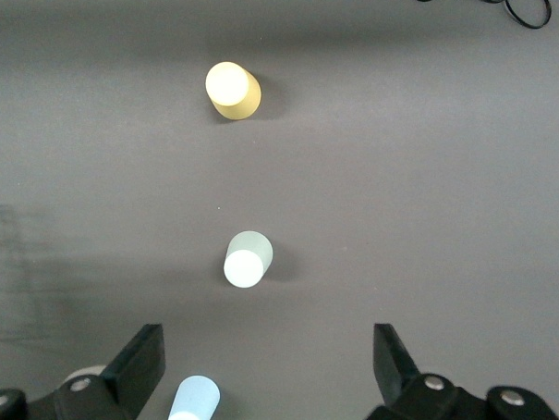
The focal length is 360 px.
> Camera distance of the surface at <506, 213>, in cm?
57.0 cm
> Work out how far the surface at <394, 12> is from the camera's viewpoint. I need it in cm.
53.3 cm
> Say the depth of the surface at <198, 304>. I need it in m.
0.612 m
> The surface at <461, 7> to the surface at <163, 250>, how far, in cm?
60.1 cm
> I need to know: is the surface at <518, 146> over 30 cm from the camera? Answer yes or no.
yes
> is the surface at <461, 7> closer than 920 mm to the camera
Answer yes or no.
yes
